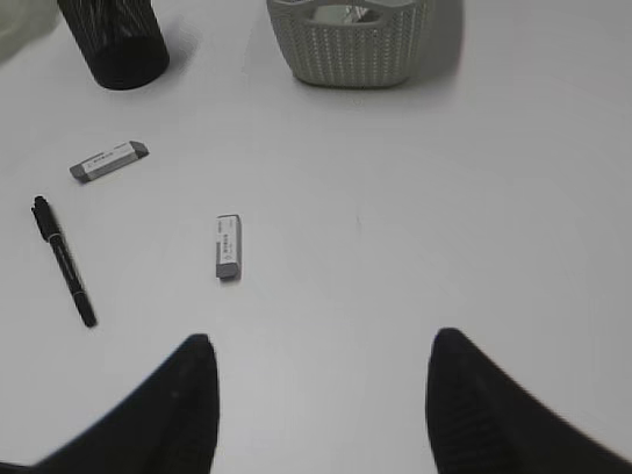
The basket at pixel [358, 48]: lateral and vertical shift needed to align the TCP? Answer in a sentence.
In the wrist camera view, aligning the jaws with the basket takes a move of 4 centimetres to the right and 3 centimetres up.

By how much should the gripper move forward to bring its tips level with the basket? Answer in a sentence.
Looking down the gripper's axis, the fingertips are behind the basket by 41 centimetres.

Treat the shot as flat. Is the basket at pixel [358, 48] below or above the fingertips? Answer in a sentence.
The basket at pixel [358, 48] appears above the fingertips in the shot.

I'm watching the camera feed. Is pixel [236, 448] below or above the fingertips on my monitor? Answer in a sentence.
In the picture, pixel [236, 448] is below the fingertips.

